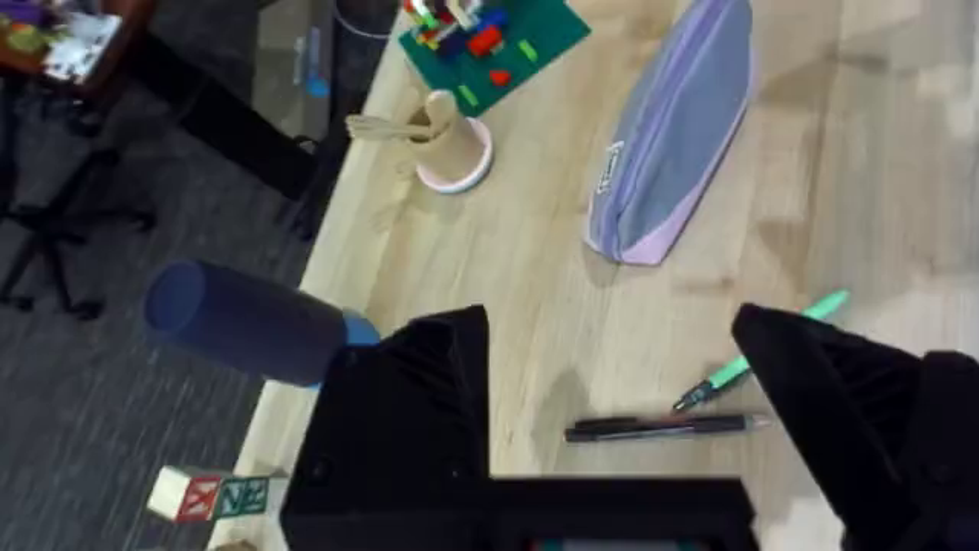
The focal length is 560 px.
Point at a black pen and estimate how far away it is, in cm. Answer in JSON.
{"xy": [614, 427], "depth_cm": 41.6}
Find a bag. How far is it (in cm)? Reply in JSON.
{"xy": [689, 100], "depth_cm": 39.4}
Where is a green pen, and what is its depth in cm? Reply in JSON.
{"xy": [705, 392], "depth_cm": 40.0}
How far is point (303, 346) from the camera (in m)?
0.42
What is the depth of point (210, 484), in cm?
41.8
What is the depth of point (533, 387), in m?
0.46
